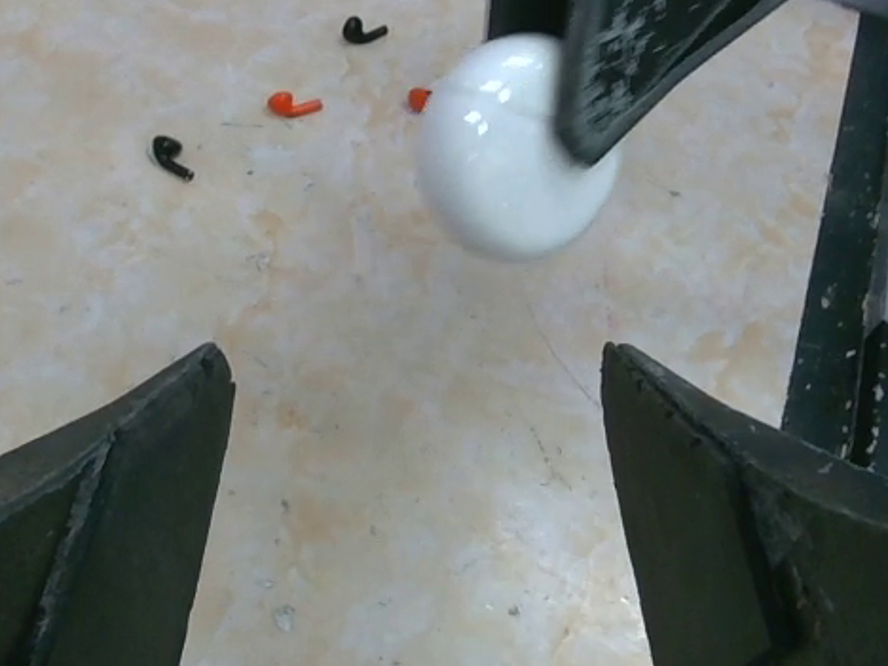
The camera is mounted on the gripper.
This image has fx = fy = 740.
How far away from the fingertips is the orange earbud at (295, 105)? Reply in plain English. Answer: About 13.1 inches straight-line.
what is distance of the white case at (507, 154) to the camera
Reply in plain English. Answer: Roughly 5.8 inches.
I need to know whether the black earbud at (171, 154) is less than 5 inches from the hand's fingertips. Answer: No
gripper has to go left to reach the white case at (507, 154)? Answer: No
